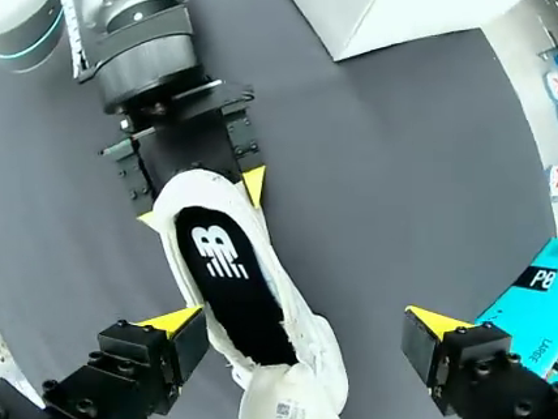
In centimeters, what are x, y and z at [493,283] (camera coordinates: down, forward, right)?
(11.0, 30.0, 31.0)

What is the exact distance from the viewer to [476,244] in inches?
11.60

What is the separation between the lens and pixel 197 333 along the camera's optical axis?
0.327ft

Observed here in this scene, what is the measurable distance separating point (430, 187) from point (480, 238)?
0.113m

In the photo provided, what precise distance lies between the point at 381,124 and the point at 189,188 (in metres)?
0.220

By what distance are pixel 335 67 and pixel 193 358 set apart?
300 mm

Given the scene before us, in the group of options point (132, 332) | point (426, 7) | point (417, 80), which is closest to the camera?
point (132, 332)

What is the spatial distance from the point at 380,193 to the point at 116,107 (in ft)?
0.842

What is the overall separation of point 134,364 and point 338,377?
0.235 meters

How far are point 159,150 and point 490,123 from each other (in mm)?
433

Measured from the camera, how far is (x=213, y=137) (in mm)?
267

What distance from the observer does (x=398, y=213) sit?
0.930 feet

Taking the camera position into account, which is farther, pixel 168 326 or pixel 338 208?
pixel 338 208

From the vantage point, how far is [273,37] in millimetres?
269

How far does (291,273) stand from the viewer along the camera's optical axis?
0.905ft

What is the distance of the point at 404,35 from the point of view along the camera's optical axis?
25.7 cm

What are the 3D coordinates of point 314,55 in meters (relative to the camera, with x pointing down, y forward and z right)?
(-0.174, 0.273, 0.037)

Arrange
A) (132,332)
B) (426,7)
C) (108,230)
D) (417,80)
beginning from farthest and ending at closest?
(417,80), (108,230), (426,7), (132,332)

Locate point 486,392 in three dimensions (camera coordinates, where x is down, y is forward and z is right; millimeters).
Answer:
(48, 44, 52)

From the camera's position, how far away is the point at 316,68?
273mm

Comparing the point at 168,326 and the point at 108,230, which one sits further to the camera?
the point at 108,230

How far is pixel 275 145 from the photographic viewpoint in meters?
0.272

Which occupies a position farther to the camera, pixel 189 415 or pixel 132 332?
pixel 189 415
